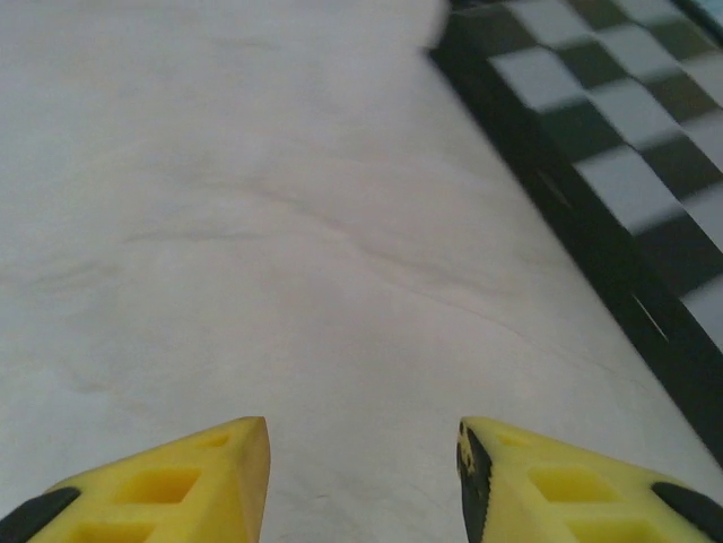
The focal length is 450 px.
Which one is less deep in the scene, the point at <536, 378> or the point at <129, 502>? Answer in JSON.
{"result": "point at <129, 502>"}

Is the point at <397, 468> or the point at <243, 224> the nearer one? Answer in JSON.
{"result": "point at <397, 468>"}

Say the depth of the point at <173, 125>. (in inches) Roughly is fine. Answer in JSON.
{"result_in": 10}

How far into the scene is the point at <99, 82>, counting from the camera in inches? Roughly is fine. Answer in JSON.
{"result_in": 10}

